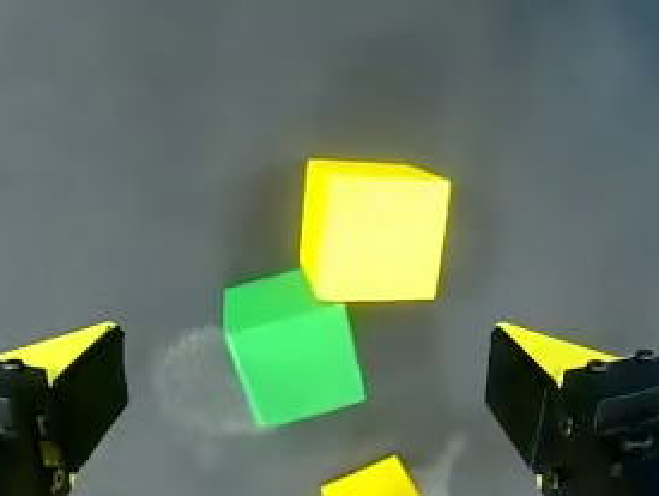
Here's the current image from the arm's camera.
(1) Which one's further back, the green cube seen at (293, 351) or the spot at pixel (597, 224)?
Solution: the spot at pixel (597, 224)
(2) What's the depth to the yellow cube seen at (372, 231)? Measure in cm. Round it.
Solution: 11 centimeters
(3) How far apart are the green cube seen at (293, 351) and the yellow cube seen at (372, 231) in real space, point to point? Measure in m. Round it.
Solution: 0.03 meters
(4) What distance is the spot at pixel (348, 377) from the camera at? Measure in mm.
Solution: 122 millimeters
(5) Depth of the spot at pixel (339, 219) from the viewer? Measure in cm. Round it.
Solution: 11 centimeters
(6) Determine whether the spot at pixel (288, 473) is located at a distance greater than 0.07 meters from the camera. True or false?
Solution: true
